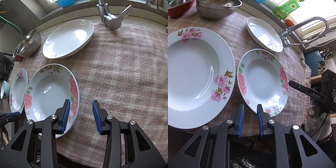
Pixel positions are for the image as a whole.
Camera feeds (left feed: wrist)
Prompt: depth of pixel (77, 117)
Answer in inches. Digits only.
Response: 6.3

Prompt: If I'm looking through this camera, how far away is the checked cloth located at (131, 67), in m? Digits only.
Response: 0.148

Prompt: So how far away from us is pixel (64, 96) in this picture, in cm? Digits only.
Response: 17.8

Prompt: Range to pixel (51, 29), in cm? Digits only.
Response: 39.3

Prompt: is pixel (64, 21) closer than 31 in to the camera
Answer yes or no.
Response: yes

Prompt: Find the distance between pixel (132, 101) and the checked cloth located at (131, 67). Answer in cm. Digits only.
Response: 7.1

